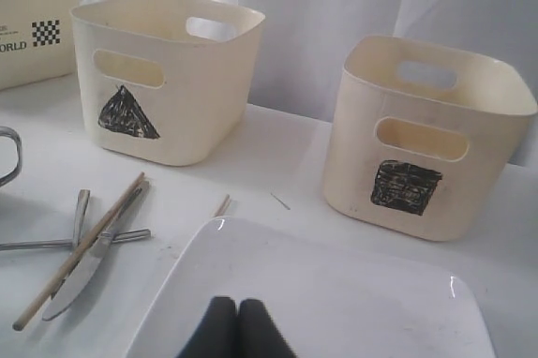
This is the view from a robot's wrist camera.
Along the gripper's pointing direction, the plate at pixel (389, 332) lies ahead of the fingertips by 20 cm.
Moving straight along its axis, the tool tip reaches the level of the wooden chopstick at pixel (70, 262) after 23 cm.
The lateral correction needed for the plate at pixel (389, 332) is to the right.
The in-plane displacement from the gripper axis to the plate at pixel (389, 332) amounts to 12 cm right and 14 cm down.
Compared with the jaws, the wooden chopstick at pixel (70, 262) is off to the left.
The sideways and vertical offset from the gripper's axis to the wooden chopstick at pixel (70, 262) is 13 cm left and 10 cm down.
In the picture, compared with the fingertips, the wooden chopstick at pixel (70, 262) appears higher.
